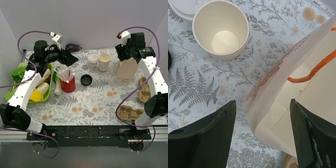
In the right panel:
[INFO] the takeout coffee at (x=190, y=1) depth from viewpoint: 0.28 m.
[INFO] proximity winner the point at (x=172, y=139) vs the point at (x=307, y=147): The point at (x=172, y=139).
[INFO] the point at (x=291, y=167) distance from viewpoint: 0.36 m.
